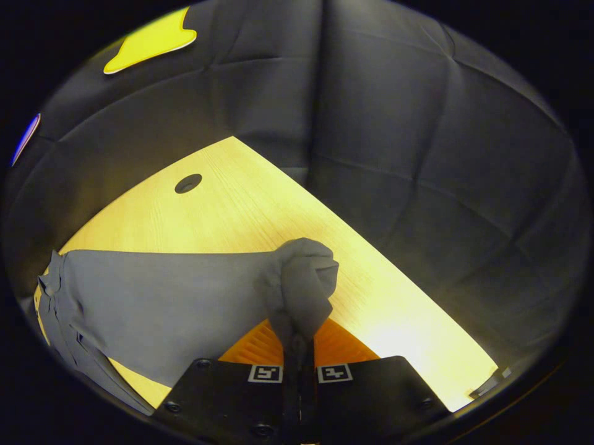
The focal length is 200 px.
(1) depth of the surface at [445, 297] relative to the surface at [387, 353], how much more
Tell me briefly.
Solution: Roughly 337 mm farther from the camera.
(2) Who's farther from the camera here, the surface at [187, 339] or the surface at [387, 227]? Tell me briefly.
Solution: Looks like the surface at [387, 227].
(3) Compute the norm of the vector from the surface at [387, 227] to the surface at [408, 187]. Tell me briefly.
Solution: Close to 140 mm.
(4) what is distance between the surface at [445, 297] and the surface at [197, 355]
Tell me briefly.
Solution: roughly 674 mm
